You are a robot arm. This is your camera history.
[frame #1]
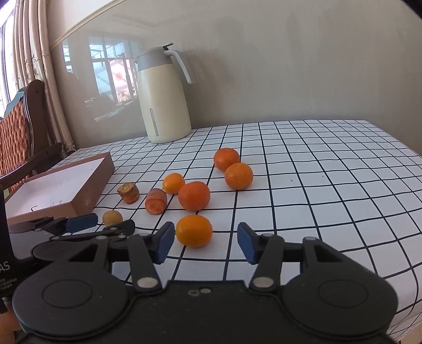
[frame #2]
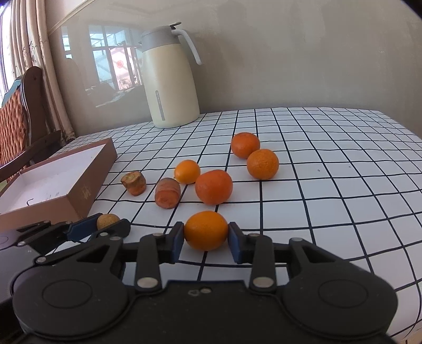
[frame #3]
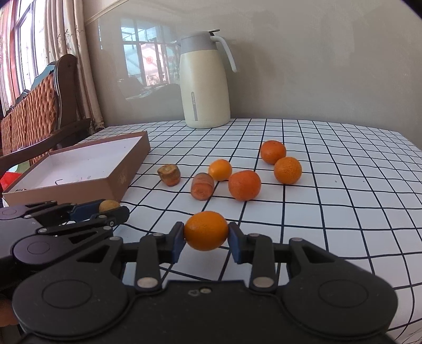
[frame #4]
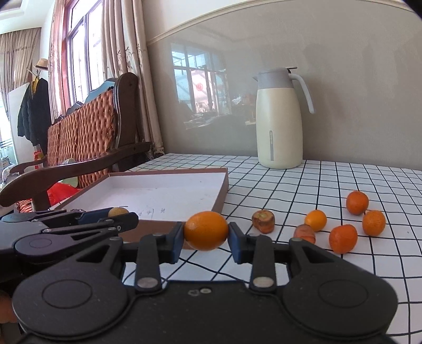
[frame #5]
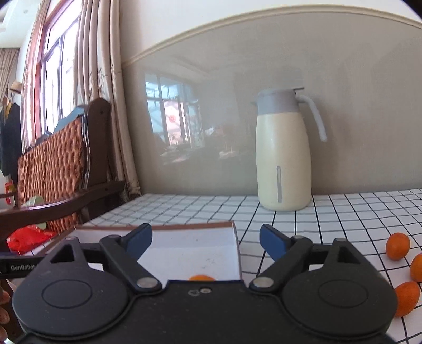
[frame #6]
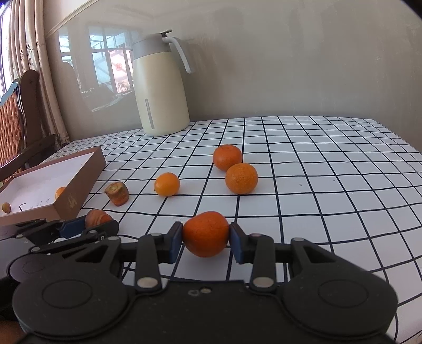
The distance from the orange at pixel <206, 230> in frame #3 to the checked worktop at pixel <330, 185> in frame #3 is 207 mm.
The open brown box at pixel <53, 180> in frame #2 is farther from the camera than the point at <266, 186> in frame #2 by 136 mm.
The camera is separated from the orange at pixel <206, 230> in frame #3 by 127 mm.
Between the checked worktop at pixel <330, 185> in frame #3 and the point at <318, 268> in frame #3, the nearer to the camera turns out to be the point at <318, 268> in frame #3.
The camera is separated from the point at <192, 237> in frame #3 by 128 mm.
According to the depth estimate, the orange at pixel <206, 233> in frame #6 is 124 mm from the camera.
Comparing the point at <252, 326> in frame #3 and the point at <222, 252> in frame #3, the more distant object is the point at <222, 252> in frame #3.
